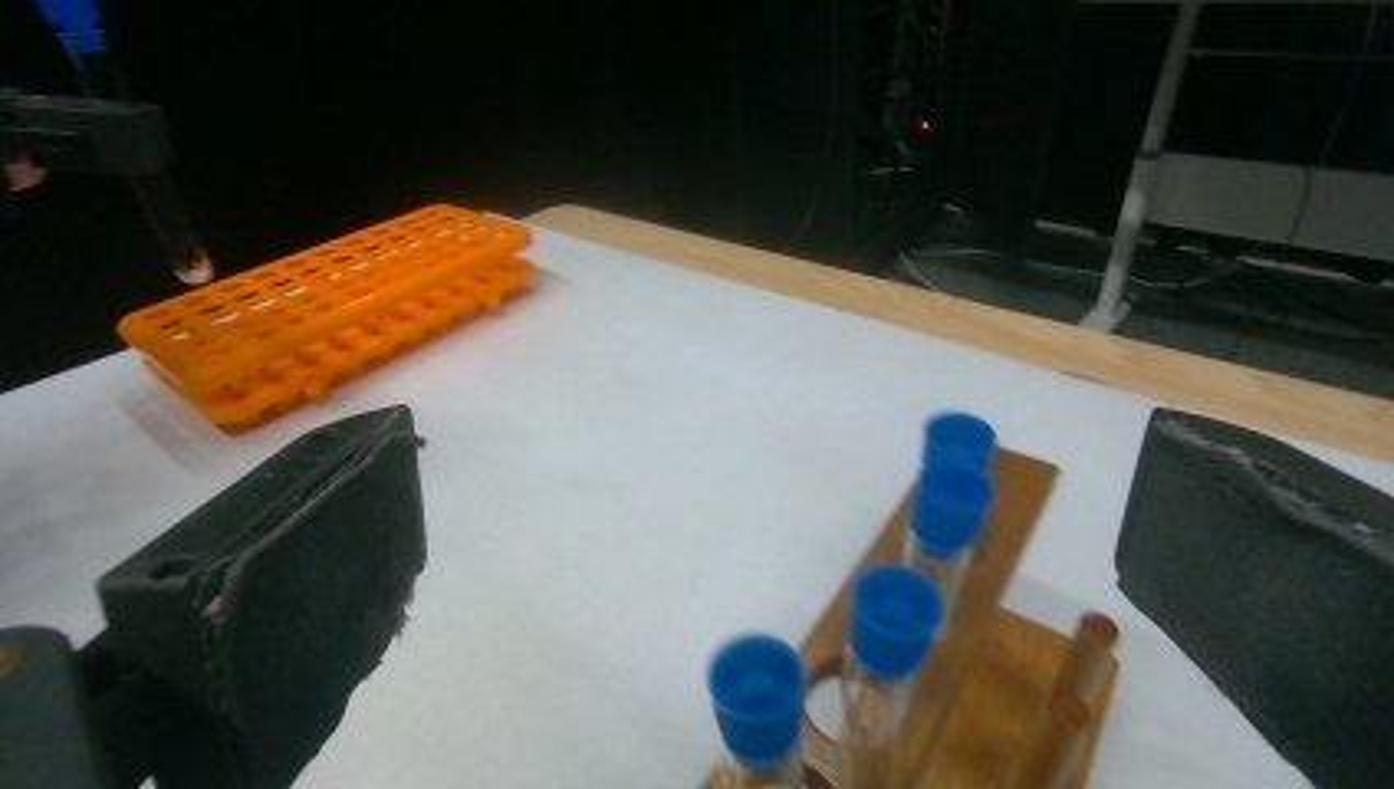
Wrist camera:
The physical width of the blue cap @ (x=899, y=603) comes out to 1.5 cm.
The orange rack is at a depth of 41.0 cm.
